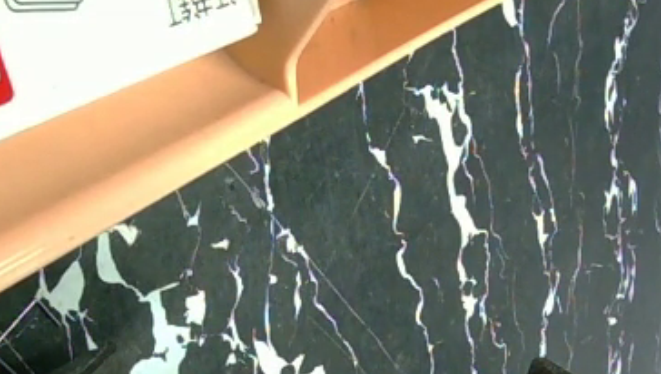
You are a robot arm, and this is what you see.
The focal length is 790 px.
Of point (17, 97) and point (311, 324), the lower depth value goes to point (17, 97).
The nearer to the camera, of point (151, 8) and point (371, 60), is point (151, 8).
Relative to the camera, point (153, 84) sits at a depth of 115mm.
Relative to the camera, point (29, 347) is deeper than point (184, 13) by 33mm.
The estimated distance from point (151, 8) to point (311, 324) is 121mm.
The vector from point (184, 13) to point (29, 347) has a length of 70mm.
